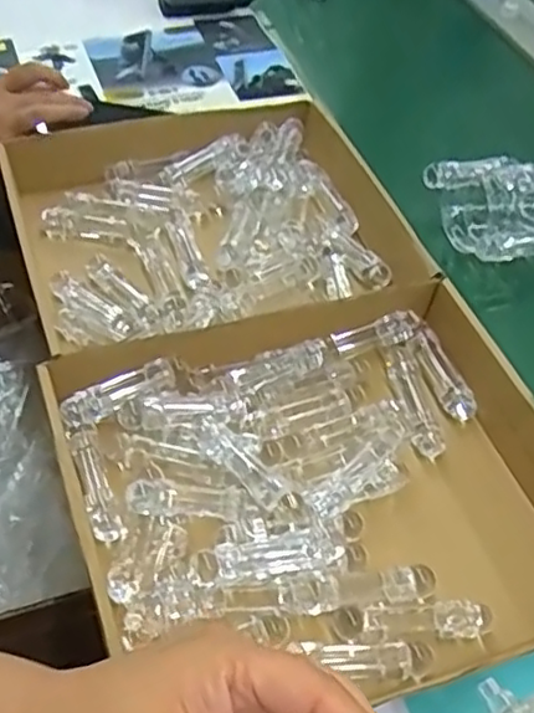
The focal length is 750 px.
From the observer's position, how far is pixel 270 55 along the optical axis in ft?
3.057

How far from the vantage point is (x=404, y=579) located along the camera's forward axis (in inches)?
18.45

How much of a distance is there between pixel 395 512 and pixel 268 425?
0.107m

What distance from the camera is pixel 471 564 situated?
50.2 cm

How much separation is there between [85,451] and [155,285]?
19.7cm

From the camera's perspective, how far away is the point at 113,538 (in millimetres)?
476

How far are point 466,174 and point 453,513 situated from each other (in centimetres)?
34.4

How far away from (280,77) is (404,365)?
1.540 ft

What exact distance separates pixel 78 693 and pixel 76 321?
369 mm

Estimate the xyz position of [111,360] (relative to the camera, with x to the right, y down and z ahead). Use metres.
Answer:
(-0.111, 0.006, 0.533)

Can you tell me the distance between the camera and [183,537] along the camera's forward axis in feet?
1.548

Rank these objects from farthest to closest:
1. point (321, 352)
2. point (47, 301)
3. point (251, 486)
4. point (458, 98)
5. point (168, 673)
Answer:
1. point (458, 98)
2. point (47, 301)
3. point (321, 352)
4. point (251, 486)
5. point (168, 673)

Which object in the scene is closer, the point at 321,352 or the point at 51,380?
the point at 51,380

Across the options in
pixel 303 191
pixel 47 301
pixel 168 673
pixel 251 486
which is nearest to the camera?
pixel 168 673

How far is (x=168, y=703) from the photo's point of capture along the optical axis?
239 millimetres

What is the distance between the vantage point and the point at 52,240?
686 millimetres

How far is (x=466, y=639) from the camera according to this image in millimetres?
453

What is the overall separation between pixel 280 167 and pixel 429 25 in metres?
0.692

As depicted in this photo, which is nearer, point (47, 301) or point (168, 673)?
point (168, 673)

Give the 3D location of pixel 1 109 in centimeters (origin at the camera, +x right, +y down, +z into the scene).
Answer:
(-24.7, -22.3, 71.8)

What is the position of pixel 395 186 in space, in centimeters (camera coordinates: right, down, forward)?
(20.7, -26.7, 128.6)

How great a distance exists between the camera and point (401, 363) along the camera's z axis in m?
0.582

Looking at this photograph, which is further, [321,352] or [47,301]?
[47,301]
